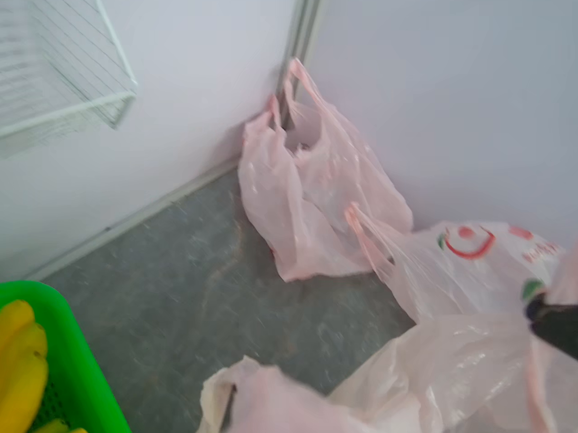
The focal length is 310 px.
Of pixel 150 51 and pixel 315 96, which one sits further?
pixel 315 96

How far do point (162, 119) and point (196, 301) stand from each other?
269 mm

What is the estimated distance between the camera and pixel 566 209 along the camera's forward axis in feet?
1.68

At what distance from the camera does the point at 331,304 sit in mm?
494

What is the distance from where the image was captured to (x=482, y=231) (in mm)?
435

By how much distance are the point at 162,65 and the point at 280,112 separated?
307 mm

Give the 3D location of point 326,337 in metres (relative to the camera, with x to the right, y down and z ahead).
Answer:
(0.051, 0.164, 0.457)

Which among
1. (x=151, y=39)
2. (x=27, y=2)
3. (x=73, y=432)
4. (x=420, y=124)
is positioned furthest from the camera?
(x=420, y=124)

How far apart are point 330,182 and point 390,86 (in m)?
0.19

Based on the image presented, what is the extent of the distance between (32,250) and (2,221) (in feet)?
0.21

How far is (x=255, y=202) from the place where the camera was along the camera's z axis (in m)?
0.50

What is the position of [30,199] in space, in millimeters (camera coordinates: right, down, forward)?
(-334, -20, 355)

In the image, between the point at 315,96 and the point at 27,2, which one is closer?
the point at 27,2

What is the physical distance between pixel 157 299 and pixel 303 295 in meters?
0.22

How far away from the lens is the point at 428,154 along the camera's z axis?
1.928 feet

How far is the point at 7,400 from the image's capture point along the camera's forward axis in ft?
0.75

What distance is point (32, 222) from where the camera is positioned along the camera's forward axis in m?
0.37

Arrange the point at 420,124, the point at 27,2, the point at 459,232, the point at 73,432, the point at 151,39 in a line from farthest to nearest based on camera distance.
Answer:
the point at 420,124
the point at 459,232
the point at 151,39
the point at 27,2
the point at 73,432

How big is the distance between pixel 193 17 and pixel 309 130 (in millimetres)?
293

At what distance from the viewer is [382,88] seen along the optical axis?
579 millimetres

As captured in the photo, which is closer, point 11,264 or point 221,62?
point 11,264

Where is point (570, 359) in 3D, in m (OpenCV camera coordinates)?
(0.105, 0.051, 0.132)

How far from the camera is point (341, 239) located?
54.6 cm
